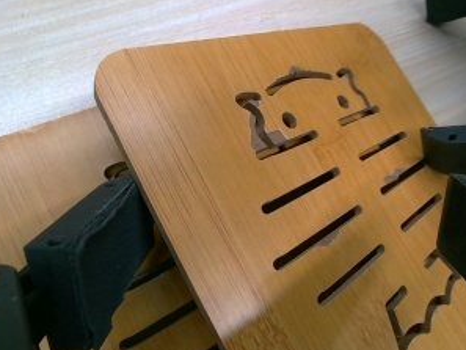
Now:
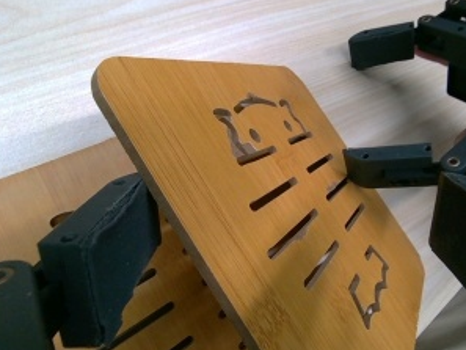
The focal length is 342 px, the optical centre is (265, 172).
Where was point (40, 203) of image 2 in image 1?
[93, 150]
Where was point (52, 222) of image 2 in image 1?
[106, 172]
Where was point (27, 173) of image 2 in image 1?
[79, 115]
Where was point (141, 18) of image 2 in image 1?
out of view
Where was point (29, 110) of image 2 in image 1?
[81, 50]
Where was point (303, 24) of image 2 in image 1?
out of view
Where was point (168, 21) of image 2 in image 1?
out of view
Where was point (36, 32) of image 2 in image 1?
out of view
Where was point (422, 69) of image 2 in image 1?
out of view
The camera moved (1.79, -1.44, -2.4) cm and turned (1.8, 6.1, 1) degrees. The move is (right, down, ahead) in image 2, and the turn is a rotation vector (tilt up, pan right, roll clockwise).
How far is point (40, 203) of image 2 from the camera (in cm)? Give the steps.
Same point in image 1: (93, 150)
Lens distortion: small
With the camera's turn undone = (93, 150) rotated by (-1.8, -6.1, -1) degrees = (45, 163)
Shift in y = 163 − 203 = -40 px
Pixels from centre = 163 − 172 = -9 px
Depth = (focal length × move down − pixels from centre × move ahead) / shift = (342 × (-1.44) − (-9) × (-2.4)) / (-40) = (-492.48 − 21.6) / (-40) = -514.08 / (-40) = 12.9 cm
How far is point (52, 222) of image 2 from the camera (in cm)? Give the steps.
Same point in image 1: (106, 172)
Lens distortion: small
With the camera's turn undone = (106, 172) rotated by (-1.8, -6.1, -1) degrees = (59, 186)
Shift in y = 186 − 222 = -36 px
Pixels from centre = 186 − 172 = 14 px
Depth = (focal length × move down − pixels from centre × move ahead) / shift = (342 × (-1.44) − 14 × (-2.4)) / (-36) = (-492.48 − (-33.6)) / (-36) = -458.88 / (-36) = 12.7 cm
